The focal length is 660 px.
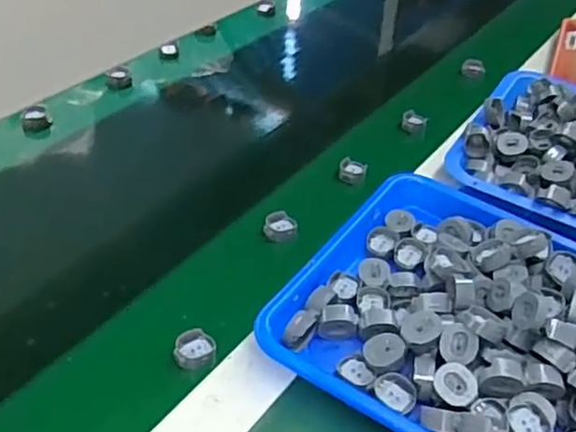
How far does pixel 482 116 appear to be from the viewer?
0.664 metres

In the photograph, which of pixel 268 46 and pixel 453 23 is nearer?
pixel 268 46

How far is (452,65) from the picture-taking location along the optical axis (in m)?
0.834

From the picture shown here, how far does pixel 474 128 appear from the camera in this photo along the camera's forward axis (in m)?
0.624

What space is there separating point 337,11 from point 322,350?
107.5 cm

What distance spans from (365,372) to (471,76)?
51.2 centimetres

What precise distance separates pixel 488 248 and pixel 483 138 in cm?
16.0

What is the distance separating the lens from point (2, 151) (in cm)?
78.9

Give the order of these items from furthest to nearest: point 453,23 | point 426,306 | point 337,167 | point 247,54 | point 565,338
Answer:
point 453,23 → point 247,54 → point 337,167 → point 426,306 → point 565,338

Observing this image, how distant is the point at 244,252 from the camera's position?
0.569 metres

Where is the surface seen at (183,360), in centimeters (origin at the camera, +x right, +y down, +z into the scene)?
(-7.3, 10.2, 46.4)

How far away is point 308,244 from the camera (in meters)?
0.576

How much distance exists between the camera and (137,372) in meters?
0.466

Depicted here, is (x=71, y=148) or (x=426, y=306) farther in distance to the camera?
(x=71, y=148)

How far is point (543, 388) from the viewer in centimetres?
41.5

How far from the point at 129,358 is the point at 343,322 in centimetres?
15.5

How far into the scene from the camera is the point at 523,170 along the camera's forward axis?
60.2 centimetres

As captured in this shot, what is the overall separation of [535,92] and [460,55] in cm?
15.8

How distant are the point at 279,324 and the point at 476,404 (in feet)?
0.465

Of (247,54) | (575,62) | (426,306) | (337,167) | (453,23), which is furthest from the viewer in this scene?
(453,23)

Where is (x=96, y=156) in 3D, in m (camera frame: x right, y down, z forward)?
(-0.264, -0.082, 0.921)

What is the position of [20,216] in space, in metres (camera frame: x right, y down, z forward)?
(-0.351, 0.001, 0.878)

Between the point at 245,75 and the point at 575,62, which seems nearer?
the point at 575,62
